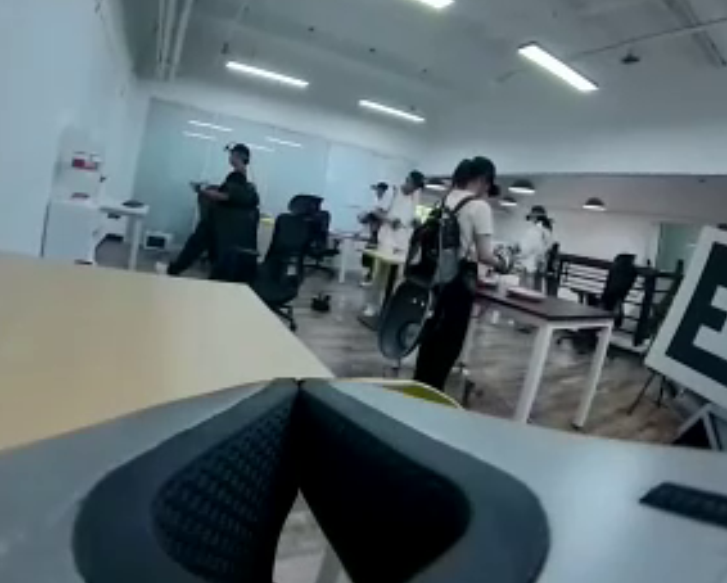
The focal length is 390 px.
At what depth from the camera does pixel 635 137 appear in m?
4.511

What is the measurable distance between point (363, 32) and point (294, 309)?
3624 millimetres

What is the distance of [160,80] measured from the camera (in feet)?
13.481

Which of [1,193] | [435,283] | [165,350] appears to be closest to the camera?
[165,350]

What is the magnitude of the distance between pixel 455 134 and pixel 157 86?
4.343 m

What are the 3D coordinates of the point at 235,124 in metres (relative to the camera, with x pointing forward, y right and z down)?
(4.585, -1.677, -2.187)

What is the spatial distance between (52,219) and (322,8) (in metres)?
3.905

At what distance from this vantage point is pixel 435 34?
4173mm

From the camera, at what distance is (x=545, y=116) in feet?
16.758

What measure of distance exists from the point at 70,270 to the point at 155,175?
167.28 inches

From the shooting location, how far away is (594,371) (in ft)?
7.475

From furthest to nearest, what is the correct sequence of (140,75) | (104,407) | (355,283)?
(355,283) > (140,75) > (104,407)

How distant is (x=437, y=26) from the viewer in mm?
3996

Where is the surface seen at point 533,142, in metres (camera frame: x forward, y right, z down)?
(5.218, 2.507, -2.017)

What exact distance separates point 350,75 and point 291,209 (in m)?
3.072

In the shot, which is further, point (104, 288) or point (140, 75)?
point (140, 75)

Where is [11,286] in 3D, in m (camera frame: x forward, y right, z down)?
(0.693, -0.809, 0.036)

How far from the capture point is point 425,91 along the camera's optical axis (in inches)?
205.20

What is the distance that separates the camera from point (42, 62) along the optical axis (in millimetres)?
1086

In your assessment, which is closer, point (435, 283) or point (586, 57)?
point (435, 283)

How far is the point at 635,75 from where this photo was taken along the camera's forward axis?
4184 mm

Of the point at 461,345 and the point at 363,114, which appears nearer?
the point at 461,345

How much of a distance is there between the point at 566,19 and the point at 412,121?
2493 mm
